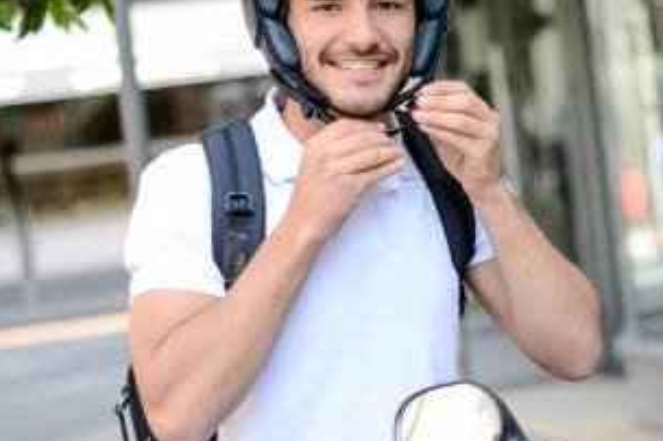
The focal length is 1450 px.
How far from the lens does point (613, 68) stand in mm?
7855

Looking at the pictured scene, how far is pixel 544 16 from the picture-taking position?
9511 millimetres

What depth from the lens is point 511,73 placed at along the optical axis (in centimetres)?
985

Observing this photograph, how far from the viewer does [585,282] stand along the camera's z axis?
2.10 m

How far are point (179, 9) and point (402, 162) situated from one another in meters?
13.1

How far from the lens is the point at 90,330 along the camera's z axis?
47.3 ft

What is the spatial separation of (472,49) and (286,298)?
8.41m

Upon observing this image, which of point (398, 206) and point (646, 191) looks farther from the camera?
point (646, 191)

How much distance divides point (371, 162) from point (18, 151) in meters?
14.6

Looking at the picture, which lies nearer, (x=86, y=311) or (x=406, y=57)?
(x=406, y=57)

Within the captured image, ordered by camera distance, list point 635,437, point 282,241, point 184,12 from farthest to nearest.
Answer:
point 184,12, point 635,437, point 282,241

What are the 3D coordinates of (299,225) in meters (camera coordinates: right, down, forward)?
(-0.04, 0.01, 1.85)

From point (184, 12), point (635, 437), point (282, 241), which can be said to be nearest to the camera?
point (282, 241)

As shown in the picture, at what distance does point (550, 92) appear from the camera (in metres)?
9.57

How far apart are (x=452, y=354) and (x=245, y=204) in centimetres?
38

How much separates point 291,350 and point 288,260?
0.52 feet

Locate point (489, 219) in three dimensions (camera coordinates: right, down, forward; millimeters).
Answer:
(224, -2, 2046)

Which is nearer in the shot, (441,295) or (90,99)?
(441,295)

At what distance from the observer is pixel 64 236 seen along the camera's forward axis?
52.7ft

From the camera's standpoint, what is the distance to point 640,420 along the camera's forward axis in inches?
307

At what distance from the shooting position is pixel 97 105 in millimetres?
15854

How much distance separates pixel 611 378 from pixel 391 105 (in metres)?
7.43

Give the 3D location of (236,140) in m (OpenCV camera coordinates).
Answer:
(-0.14, -0.11, 2.09)
